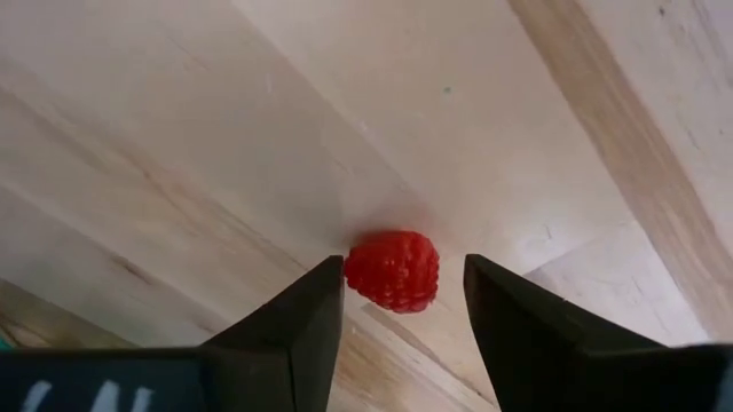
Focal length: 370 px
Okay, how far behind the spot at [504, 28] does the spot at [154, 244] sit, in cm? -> ~3.9cm.
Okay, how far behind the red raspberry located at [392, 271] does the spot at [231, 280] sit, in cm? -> ~2.1cm.
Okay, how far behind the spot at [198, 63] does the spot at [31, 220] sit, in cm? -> ~2.8cm.
